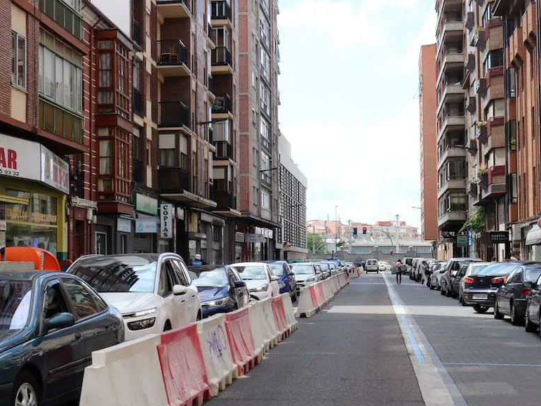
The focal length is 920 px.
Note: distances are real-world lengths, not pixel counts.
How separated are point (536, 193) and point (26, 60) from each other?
26.7 metres

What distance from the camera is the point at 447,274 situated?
40.7 metres

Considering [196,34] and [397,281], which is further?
[397,281]

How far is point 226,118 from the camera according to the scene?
2239 inches

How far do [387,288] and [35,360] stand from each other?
4514 cm

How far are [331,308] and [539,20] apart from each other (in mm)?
17945

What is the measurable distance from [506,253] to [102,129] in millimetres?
27843

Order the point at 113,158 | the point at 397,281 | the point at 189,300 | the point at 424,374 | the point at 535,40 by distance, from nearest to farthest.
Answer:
the point at 424,374
the point at 189,300
the point at 113,158
the point at 535,40
the point at 397,281

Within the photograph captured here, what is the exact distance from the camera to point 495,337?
59.2ft

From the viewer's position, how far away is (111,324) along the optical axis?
972 cm

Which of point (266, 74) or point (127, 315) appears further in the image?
point (266, 74)

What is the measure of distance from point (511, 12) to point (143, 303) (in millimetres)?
39678

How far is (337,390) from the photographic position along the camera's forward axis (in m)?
10.5

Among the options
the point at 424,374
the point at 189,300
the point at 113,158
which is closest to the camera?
the point at 424,374

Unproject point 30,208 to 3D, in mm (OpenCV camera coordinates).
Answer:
(-6446, 142, 24564)

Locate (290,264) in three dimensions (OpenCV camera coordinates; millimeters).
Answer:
(1000, 3033, 45335)

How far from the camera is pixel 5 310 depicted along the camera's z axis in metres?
8.03

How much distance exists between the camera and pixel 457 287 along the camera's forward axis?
36.4m

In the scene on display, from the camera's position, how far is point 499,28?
51943mm

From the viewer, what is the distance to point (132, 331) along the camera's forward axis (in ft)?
38.9

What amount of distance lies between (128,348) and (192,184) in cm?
3833

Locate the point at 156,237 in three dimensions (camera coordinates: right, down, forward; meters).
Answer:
(-5.08, 1.51, 40.65)

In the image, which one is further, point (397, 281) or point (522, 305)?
point (397, 281)
